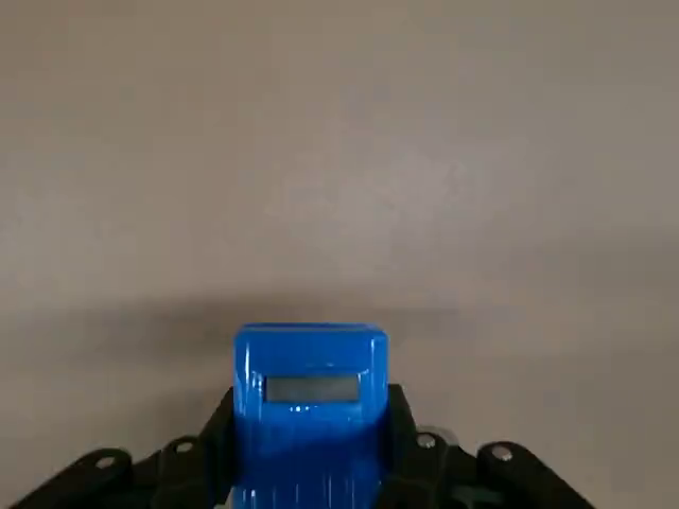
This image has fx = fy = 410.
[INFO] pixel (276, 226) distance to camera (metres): 0.206
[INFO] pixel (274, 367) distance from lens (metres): 0.129
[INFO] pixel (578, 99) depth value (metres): 0.210
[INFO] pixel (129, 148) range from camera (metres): 0.205
